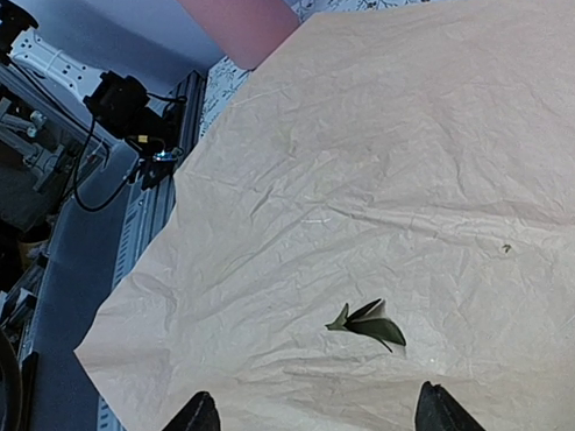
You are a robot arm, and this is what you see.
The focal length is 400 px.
Would the gripper still be short of the paper at (468,162) after advancing 9 centimetres in the direction it points? (yes/no) yes
How far left/right must the TCP travel to sit in line with the paper at (468,162)? Roughly 10.9 centimetres to the right for the paper at (468,162).
